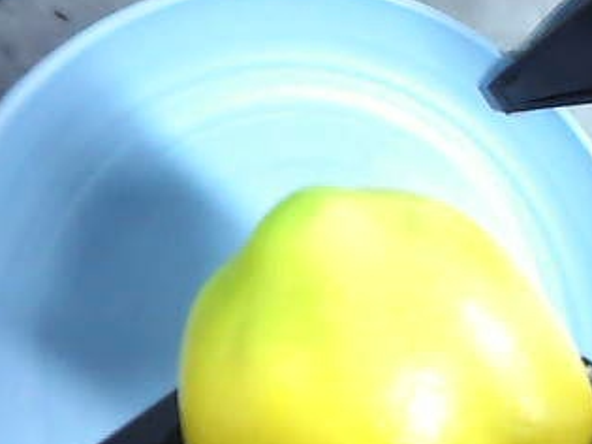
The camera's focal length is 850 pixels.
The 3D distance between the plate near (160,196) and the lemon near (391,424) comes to 0.183 m.
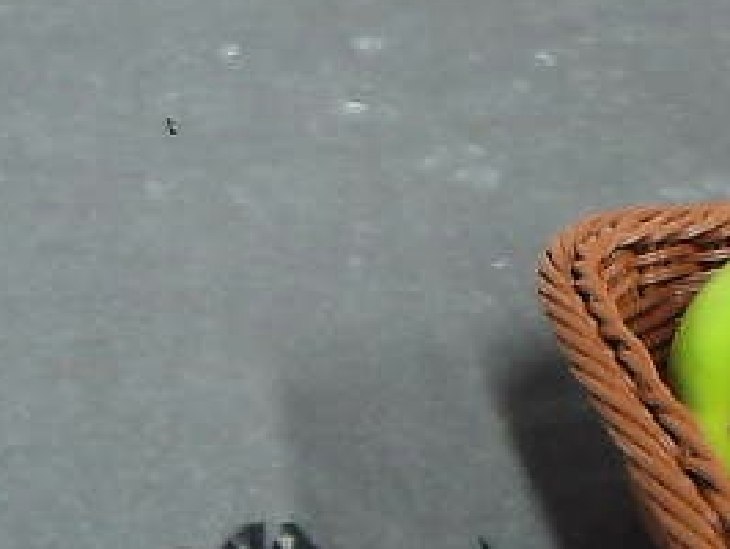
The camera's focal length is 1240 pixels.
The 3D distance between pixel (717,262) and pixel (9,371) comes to 0.197 m.
